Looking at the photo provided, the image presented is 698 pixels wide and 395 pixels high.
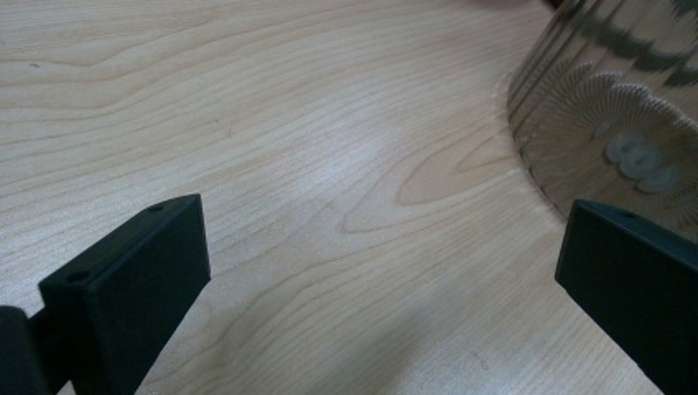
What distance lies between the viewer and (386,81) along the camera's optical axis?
19.1 centimetres

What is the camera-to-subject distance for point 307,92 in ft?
0.567

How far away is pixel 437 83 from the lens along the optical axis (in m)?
0.201

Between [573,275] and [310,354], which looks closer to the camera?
[573,275]

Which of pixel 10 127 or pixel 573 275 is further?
pixel 10 127

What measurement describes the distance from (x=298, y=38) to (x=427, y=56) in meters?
0.076

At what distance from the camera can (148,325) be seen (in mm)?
66

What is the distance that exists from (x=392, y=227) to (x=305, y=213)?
0.035m

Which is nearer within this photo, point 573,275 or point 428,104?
point 573,275

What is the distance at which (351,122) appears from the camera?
16.9 centimetres

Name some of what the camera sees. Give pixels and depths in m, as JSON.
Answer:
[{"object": "pale wooden table", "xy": [270, 124], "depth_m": 0.158}]

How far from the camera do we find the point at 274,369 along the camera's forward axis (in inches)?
4.27

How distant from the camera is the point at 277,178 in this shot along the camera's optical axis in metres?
0.144

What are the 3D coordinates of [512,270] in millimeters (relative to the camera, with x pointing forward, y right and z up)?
(147, 68, -30)

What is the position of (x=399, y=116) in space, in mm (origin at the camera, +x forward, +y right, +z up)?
(180, 25, 41)

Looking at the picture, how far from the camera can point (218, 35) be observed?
0.588ft

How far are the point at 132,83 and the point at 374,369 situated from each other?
150 millimetres
